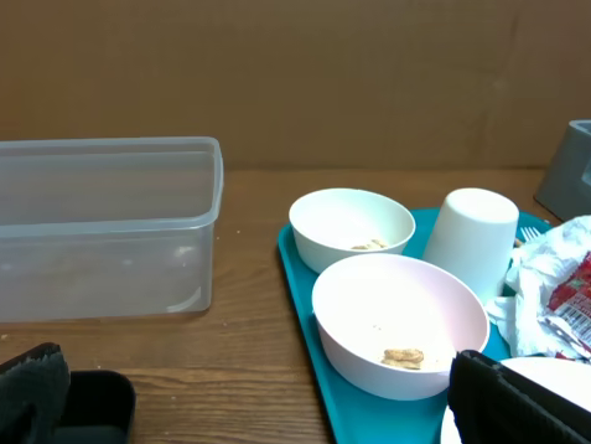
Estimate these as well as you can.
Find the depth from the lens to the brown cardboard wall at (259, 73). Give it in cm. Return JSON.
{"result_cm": 55.0}
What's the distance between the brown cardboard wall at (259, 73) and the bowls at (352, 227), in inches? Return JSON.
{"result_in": 10.1}
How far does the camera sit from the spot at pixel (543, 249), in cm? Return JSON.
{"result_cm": 34.5}
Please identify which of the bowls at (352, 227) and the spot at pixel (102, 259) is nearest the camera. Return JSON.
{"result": "spot at pixel (102, 259)"}
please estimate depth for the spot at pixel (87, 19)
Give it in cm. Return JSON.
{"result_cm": 49.1}
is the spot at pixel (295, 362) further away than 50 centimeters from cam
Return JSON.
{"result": false}
